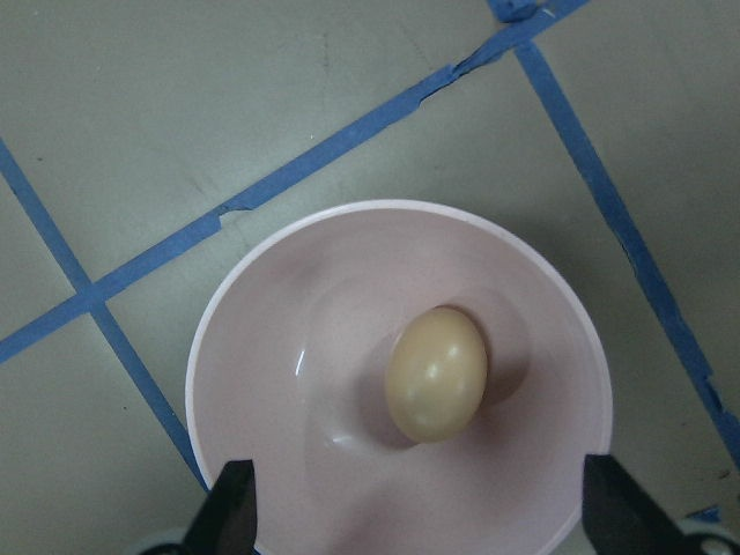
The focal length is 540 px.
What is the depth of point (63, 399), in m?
0.277
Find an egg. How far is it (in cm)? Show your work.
Pixel: (437, 369)
Opposite edges: (415, 441), (458, 311)
Size in pixels = √((458 - 415)² + (441 - 311)²) = 137 px
Actual size ≈ 5.7 cm
Distance = focal length · actual size / size in pixels = 540 · 5.7 / 137 = 22.5 cm
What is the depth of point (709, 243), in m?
0.234
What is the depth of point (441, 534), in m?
0.219
